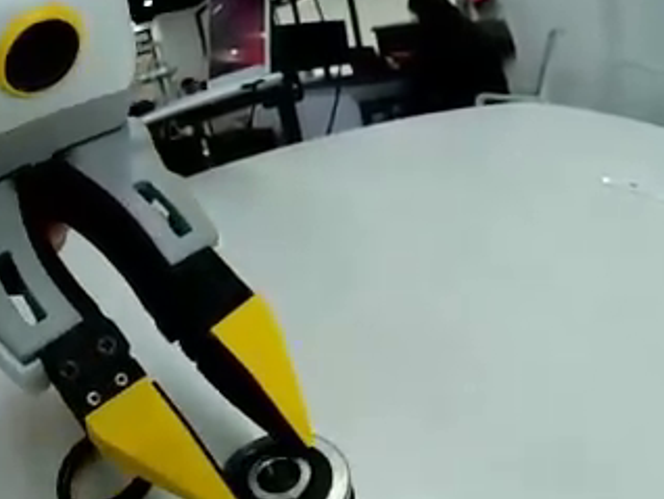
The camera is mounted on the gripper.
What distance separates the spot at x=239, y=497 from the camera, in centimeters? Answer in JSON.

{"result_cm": 10.4}

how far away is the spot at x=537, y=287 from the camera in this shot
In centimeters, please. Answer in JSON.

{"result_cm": 23.2}

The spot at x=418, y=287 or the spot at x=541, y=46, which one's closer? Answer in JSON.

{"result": "spot at x=418, y=287"}

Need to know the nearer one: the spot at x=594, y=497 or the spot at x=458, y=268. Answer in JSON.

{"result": "spot at x=594, y=497"}

